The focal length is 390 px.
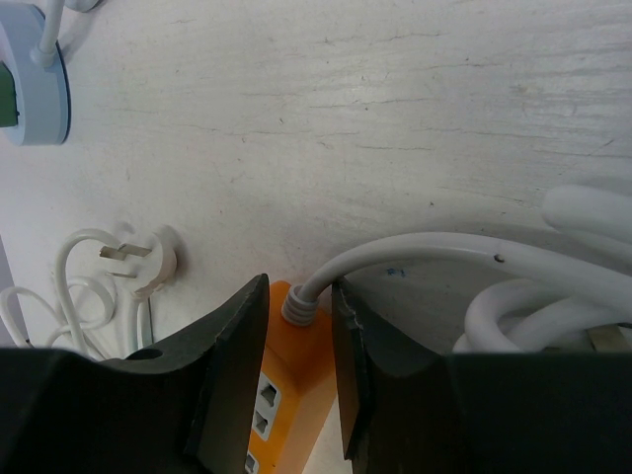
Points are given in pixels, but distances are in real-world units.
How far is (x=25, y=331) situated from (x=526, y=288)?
851 mm

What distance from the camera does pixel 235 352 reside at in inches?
3.52

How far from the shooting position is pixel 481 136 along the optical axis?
0.103 meters

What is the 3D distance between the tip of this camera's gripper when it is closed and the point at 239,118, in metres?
0.075

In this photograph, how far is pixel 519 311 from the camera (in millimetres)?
102

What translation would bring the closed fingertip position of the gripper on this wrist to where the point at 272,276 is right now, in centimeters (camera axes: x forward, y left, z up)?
(2.7, 1.4, 0.1)

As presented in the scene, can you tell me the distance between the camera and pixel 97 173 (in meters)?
0.281

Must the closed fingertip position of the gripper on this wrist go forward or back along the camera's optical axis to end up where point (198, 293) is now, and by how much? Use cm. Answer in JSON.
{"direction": "forward", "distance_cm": 7.6}

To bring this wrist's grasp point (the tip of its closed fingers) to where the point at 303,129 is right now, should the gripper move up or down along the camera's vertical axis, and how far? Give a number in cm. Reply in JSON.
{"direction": "up", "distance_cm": 5.8}

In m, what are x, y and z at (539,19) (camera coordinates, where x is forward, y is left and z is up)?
(0.088, -0.051, 0.051)

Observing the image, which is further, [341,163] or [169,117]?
[169,117]

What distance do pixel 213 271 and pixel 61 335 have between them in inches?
12.69

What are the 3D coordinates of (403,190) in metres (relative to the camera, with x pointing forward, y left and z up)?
(0.122, -0.027, 0.017)

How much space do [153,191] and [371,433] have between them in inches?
8.25

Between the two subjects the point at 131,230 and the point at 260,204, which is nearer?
the point at 260,204

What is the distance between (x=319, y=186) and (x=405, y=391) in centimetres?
10.7

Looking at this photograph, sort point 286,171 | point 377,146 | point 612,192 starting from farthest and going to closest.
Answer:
point 286,171 → point 377,146 → point 612,192

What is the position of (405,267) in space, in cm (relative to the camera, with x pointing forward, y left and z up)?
(12.9, -3.0, -0.8)

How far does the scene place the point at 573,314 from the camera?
9.2 centimetres

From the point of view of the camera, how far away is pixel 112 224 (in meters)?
0.286

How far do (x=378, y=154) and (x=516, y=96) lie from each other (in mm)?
43

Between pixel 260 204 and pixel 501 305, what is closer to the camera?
pixel 501 305

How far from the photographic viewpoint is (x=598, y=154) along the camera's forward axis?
3.43 inches

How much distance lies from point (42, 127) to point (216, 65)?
197 millimetres

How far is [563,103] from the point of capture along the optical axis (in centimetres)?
8.9

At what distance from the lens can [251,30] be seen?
147 millimetres

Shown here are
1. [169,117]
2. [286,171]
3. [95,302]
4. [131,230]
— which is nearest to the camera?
[286,171]
